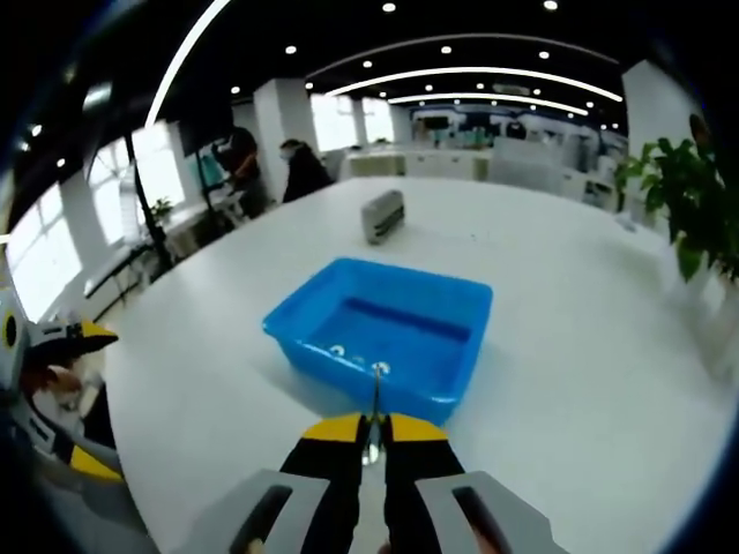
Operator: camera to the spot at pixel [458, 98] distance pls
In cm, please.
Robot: 387.1cm
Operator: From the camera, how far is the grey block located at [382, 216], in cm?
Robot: 40.0cm
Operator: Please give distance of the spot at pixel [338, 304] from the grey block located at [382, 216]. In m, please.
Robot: 0.196m
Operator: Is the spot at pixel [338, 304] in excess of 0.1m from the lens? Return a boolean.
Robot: true
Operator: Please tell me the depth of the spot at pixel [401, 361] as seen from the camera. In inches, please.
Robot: 8.3in
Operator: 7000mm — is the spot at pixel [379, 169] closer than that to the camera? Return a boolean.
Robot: true
